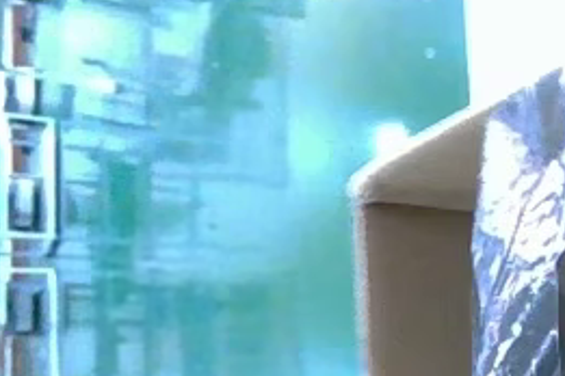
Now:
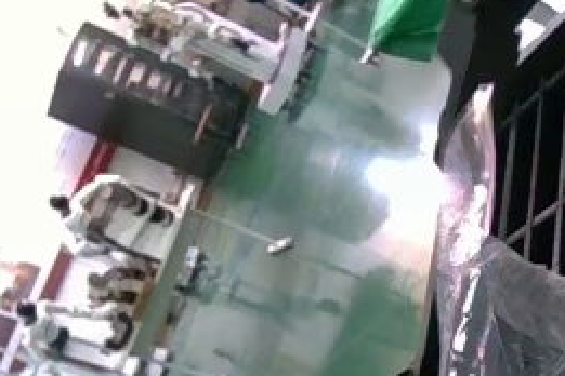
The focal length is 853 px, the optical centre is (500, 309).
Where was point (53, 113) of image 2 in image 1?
out of view
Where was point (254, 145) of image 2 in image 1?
out of view
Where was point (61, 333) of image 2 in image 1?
out of view
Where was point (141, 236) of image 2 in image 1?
out of view
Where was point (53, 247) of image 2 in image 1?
out of view
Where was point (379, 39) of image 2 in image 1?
out of view
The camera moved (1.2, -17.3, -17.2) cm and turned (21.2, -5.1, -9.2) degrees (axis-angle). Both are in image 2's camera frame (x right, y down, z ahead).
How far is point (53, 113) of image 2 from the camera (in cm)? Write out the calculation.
In image 1: out of view, so can't triangulate
Depth ≈ 754.3 cm
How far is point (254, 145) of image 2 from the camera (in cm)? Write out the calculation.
In image 1: out of view, so can't triangulate
Depth ≈ 763.7 cm
